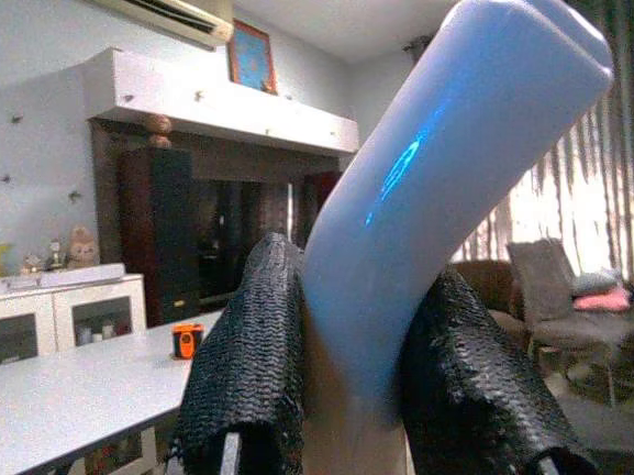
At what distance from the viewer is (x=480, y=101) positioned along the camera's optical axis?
6.6cm

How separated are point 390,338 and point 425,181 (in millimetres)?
26

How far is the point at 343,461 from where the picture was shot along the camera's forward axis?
0.278ft

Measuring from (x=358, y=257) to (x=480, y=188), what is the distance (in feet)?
0.07

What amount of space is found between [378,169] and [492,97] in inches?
0.78

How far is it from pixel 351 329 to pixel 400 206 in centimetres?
2.2

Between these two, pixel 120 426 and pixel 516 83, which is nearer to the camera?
pixel 516 83

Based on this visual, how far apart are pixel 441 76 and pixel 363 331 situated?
4.2cm

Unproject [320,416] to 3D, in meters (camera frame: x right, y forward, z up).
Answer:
(0.001, 0.082, -0.033)

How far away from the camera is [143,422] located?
75.8 centimetres

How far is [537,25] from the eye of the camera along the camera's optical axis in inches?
2.52

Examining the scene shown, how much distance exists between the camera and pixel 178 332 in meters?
1.04

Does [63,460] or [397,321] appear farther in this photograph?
[63,460]

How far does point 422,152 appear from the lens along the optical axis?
6.9 centimetres

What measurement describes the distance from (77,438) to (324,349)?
811mm

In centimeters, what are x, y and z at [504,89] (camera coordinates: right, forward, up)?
(2.8, 6.6, 2.2)

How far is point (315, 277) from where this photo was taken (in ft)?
0.25

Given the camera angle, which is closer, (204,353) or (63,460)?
(204,353)

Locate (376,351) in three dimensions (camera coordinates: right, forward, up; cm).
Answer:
(1.0, 7.5, -1.9)

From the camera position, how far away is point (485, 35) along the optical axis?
66 mm

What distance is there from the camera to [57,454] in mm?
671
